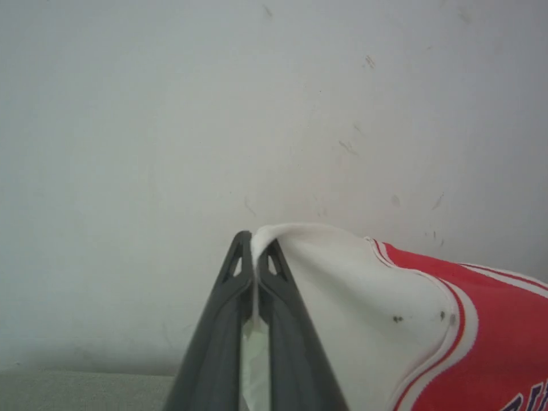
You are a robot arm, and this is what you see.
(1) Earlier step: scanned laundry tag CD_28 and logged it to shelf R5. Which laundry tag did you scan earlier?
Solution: CD_28
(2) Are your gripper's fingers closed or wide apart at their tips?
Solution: Closed at the tips
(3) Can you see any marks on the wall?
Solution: Yes, several small marks
(4) Say which is more distant from the camera: the spot at [492, 184] or the white wall at [129, 113].
Solution: the spot at [492, 184]
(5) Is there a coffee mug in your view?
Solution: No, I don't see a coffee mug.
